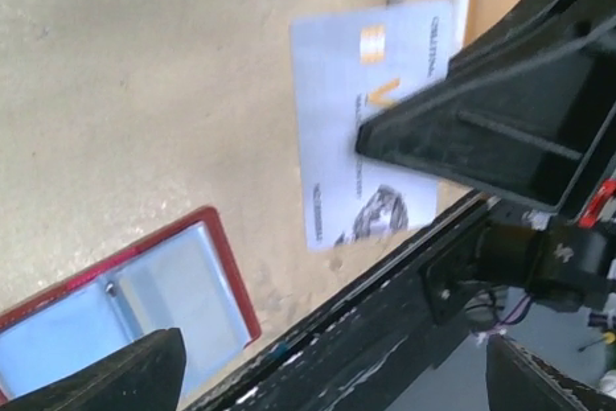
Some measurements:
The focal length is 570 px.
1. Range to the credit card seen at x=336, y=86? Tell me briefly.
183 mm or so.
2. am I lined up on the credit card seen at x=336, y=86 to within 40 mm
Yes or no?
Yes.
